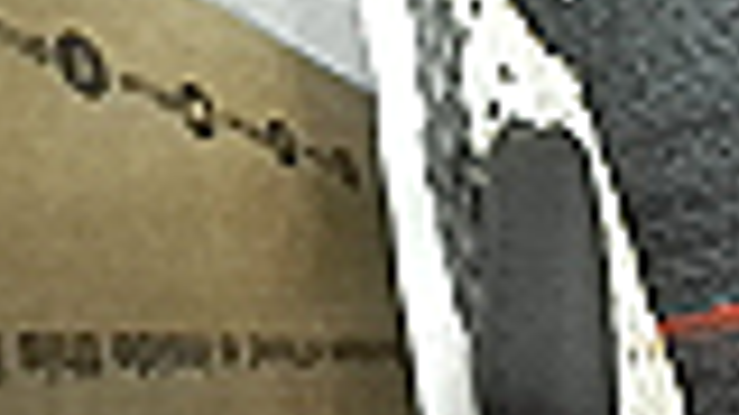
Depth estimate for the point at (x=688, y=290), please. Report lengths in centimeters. about 27.8 centimeters
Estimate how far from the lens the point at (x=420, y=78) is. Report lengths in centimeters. about 14.4 centimeters
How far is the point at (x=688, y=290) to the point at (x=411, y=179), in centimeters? about 17.4 centimeters
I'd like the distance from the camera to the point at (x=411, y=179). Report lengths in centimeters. about 14.1 centimeters
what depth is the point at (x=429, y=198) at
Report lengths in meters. about 0.138 meters
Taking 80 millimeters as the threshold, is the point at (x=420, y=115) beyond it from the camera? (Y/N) Y
